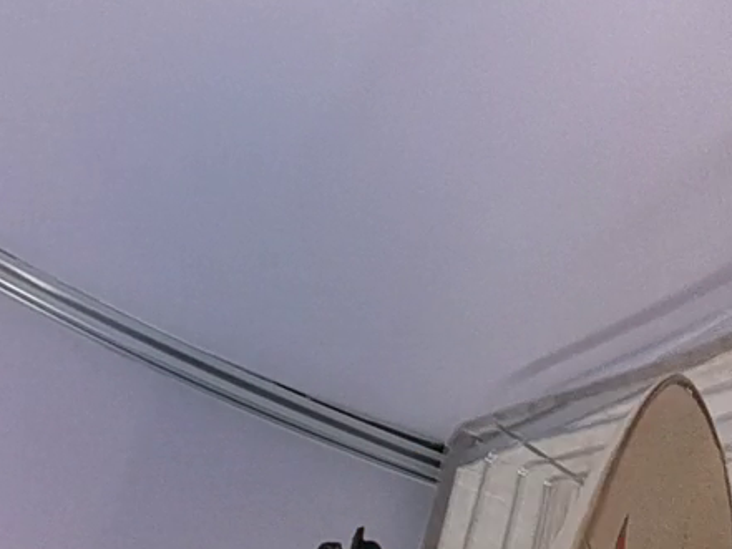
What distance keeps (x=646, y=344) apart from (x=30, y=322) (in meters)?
0.574

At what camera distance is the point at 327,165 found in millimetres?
346

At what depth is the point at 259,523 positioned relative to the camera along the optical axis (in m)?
0.550

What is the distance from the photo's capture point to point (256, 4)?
268 millimetres

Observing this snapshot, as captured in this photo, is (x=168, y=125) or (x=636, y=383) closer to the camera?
(x=168, y=125)

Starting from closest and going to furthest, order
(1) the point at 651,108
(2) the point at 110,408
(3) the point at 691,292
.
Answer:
(1) the point at 651,108, (3) the point at 691,292, (2) the point at 110,408

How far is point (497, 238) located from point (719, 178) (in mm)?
142

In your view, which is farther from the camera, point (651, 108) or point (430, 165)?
point (430, 165)

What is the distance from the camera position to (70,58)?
0.313m

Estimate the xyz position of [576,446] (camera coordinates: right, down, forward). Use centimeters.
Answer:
(17.1, 13.9, 44.0)

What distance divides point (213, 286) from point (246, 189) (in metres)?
0.130

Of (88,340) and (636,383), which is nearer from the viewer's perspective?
(636,383)

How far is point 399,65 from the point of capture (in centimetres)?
28.1

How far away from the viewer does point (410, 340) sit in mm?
478

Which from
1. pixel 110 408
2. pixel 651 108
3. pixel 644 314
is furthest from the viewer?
pixel 110 408

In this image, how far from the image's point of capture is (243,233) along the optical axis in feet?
1.357

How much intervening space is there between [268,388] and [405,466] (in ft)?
0.590

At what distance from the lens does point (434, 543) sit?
1.823ft

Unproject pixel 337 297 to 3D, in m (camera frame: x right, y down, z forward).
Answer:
(-0.022, 0.018, 0.451)

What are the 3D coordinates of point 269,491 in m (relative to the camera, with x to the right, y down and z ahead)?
(-0.098, 0.224, 0.572)

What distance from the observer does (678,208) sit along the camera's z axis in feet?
1.010

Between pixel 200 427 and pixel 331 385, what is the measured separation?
0.470ft

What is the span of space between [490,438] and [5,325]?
0.506 meters
